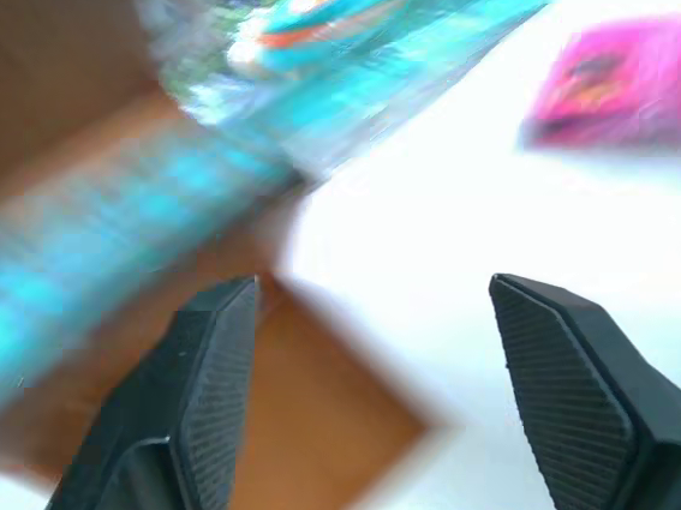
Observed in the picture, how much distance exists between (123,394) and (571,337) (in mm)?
66

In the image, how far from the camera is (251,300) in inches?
3.80

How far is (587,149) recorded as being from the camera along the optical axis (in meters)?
0.36

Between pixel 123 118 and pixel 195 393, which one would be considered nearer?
pixel 195 393

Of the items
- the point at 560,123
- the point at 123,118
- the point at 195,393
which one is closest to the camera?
the point at 195,393

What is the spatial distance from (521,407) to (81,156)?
246mm

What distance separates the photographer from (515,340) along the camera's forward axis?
0.09 meters

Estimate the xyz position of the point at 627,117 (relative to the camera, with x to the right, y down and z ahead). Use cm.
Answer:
(21.4, -10.3, 35.3)

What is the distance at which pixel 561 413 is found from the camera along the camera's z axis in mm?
74

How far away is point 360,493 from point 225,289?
183 millimetres

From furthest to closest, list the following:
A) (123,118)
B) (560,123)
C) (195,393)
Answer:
(560,123)
(123,118)
(195,393)

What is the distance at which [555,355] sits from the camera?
7.6 centimetres

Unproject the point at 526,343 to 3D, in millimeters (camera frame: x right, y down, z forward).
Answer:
(34, 16, 88)

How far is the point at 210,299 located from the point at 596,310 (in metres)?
0.07

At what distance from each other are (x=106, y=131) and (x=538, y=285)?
9.37 inches

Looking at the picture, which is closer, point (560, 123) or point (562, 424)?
point (562, 424)

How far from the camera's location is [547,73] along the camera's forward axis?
42.1 centimetres

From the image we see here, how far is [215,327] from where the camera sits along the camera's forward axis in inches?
2.91

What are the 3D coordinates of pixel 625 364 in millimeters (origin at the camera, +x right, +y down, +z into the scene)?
(40, 16, 67)

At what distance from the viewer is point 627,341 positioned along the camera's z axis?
0.07m

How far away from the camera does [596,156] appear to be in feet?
1.15
